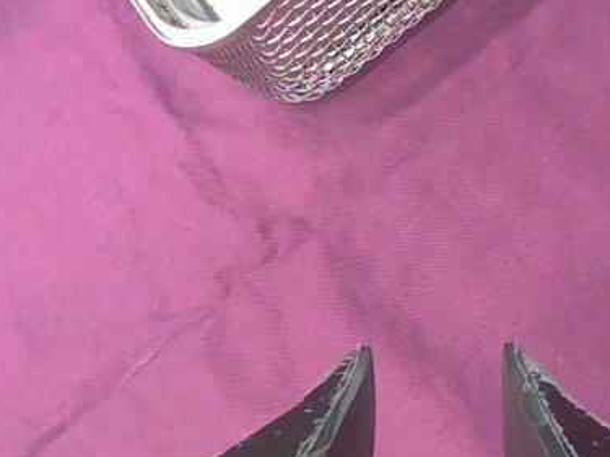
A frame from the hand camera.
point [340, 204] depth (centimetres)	27.7
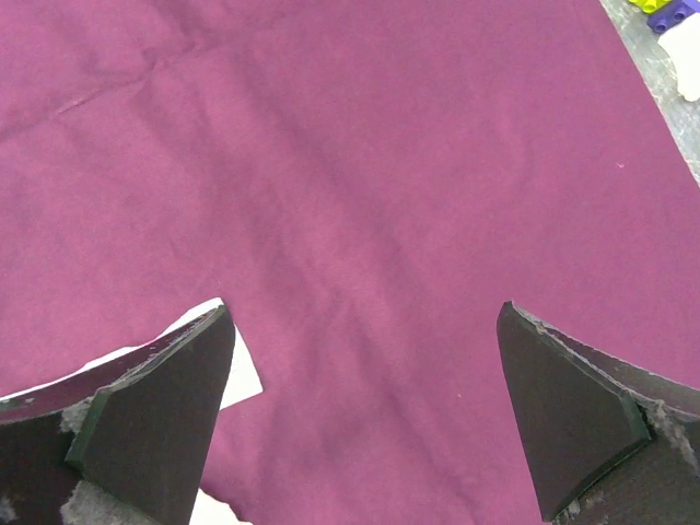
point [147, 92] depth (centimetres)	26.6
